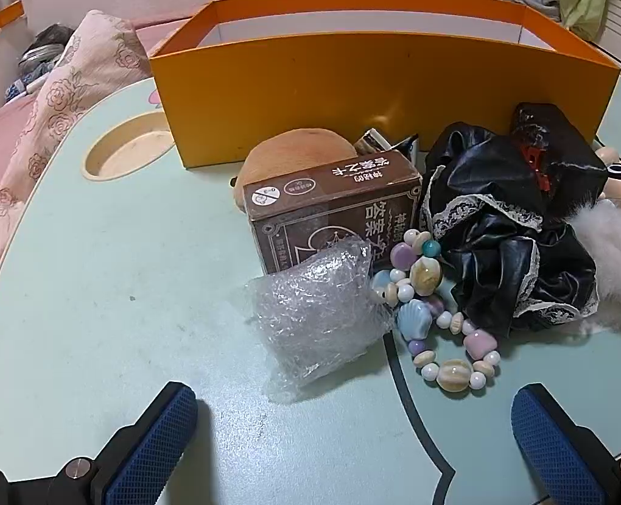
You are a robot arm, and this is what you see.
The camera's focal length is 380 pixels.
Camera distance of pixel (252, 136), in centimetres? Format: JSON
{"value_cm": 18.2}
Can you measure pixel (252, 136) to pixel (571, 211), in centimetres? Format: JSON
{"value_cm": 15.2}
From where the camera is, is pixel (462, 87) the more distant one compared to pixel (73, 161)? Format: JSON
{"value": false}
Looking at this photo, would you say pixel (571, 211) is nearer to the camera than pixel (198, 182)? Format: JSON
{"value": true}
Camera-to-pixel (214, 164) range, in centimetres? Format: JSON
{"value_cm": 19.8}
